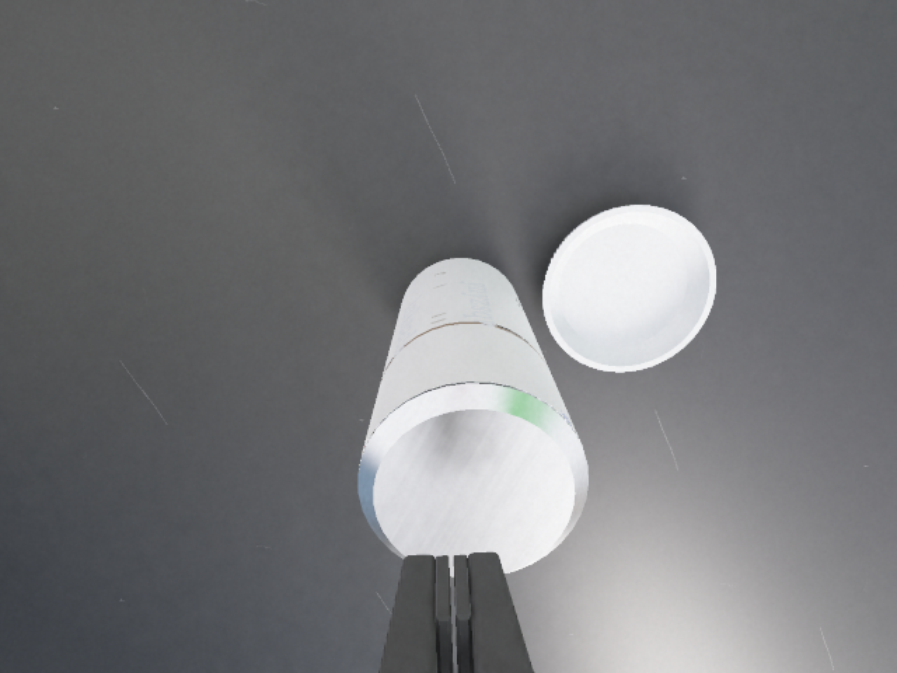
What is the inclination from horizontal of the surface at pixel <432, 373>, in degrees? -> ~90°
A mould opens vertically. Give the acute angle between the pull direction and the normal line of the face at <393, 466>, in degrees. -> ~0°
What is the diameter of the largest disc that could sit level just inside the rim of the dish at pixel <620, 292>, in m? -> ~0.068 metres
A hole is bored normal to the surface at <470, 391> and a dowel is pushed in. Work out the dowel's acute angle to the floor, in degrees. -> ~44°
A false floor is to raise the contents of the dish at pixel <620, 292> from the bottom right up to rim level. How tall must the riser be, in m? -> ~0.009 metres
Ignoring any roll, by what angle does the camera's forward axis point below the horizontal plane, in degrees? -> ~70°
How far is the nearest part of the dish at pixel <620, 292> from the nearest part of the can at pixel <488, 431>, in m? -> ~0.009 metres
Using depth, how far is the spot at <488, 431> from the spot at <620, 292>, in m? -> ~0.148 metres
